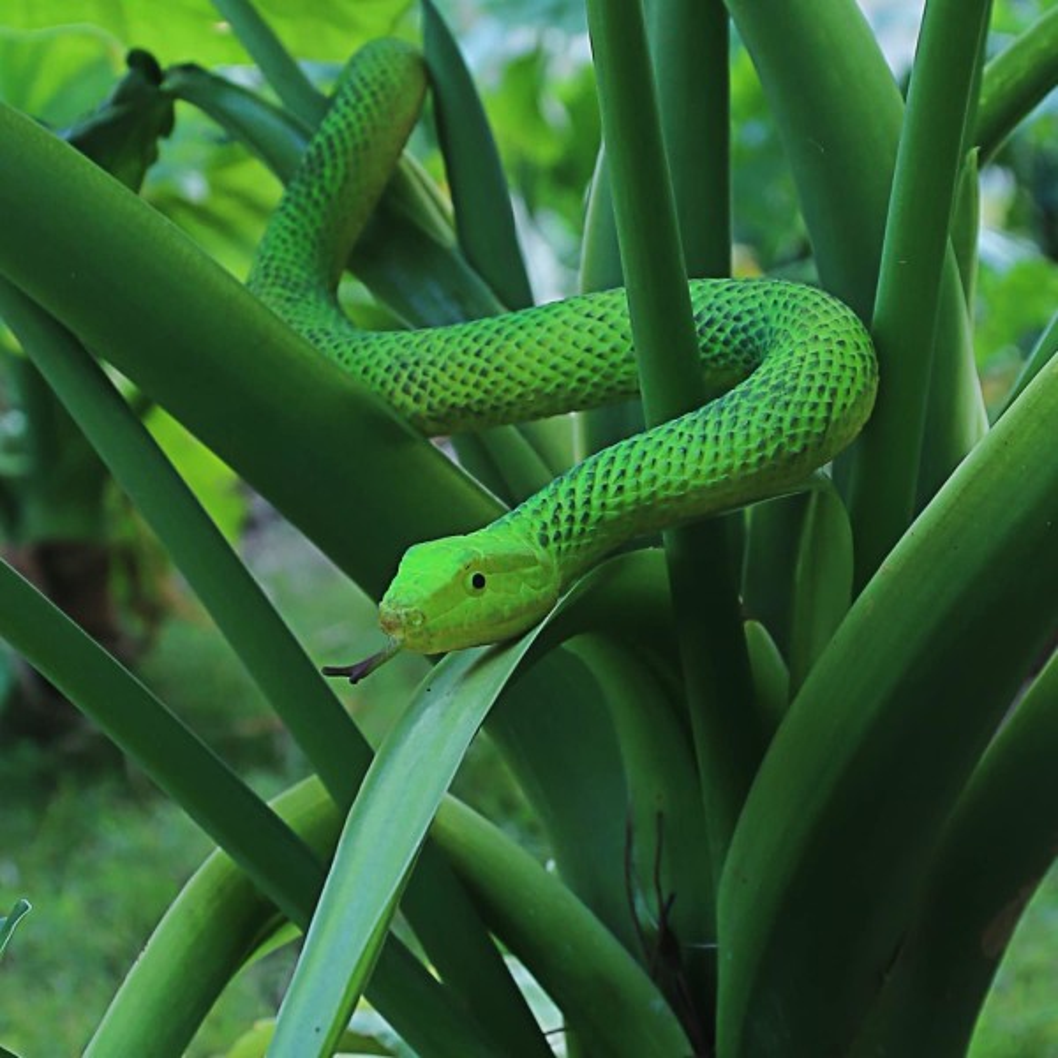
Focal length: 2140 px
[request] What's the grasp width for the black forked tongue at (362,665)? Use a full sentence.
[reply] Edge to edge, the black forked tongue at (362,665) spans 5 mm.
